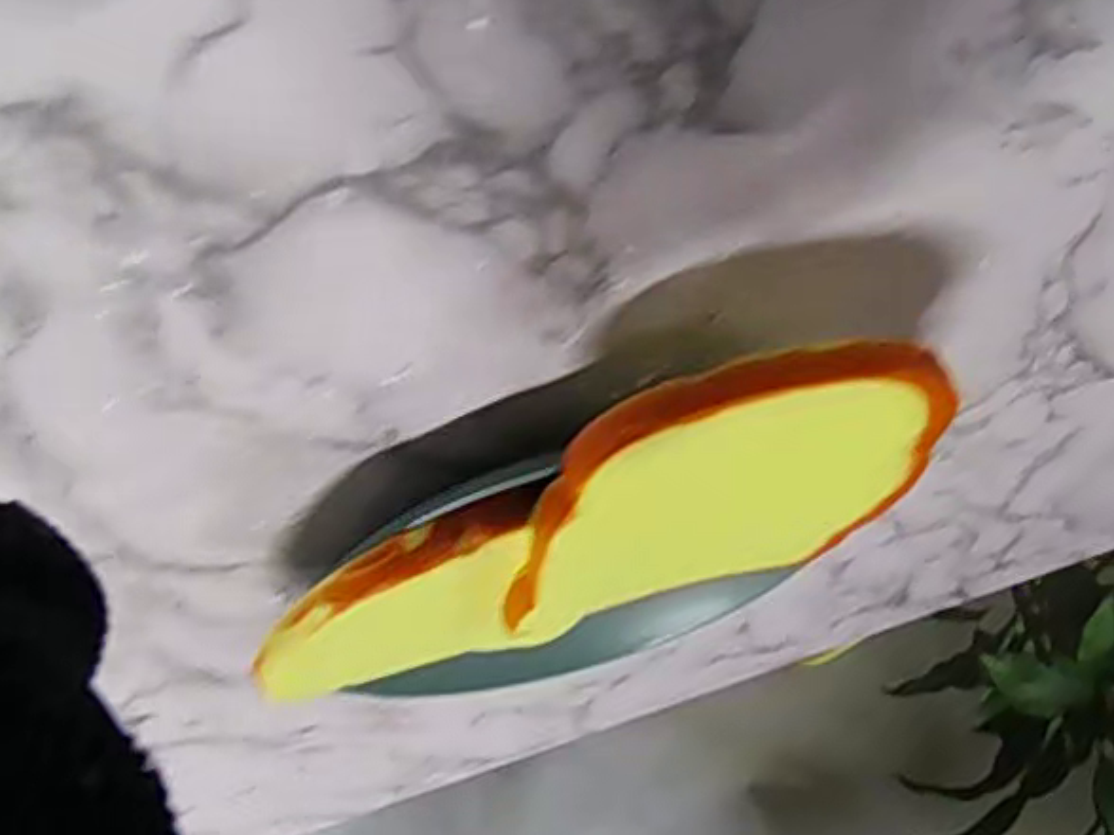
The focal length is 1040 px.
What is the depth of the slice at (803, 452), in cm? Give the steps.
True span ≈ 10.4 cm
Endpoints: (532, 532), (956, 408)
Span in the image = √((956 − 532)² + (532 − 408)²) = 442 px
Depth = focal length × true span / span in the image = 1040 × 10.4 / 442 = 24.5 cm
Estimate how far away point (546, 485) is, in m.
0.255
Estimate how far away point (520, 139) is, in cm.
17.8
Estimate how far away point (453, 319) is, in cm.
21.9
